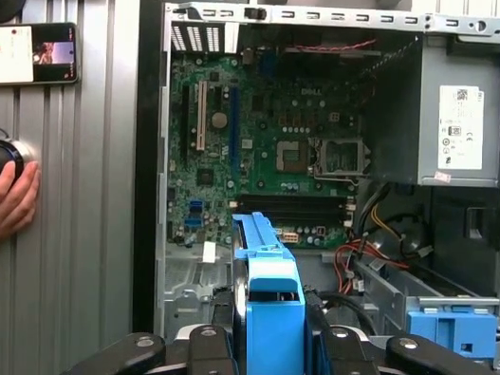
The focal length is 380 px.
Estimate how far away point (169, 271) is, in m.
0.428
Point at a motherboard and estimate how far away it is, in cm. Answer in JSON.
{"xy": [265, 140], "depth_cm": 48.3}
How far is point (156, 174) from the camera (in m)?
0.325
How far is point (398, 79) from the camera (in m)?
0.393
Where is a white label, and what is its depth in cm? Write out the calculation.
Pixel: (461, 102)
Edges: (460, 169), (462, 87)
Size in the image = sqrt((462 - 460)**2 + (169 - 87)**2) = 82 px
Real size ~ 7.7 cm
Distance from the camera = focal length * real size / size in the image = 380 * 7.7 / 82 = 35.7 cm
